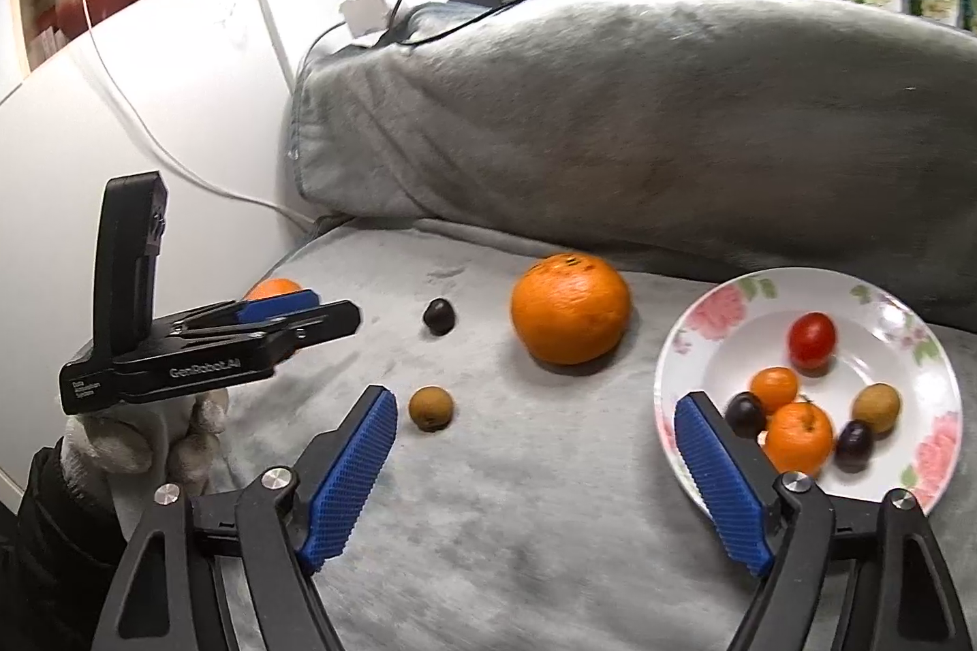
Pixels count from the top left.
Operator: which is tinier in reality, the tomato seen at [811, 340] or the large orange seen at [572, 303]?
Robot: tomato
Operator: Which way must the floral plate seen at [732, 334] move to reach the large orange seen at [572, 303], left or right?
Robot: left
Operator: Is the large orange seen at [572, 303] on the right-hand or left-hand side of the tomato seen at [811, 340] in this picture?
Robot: left
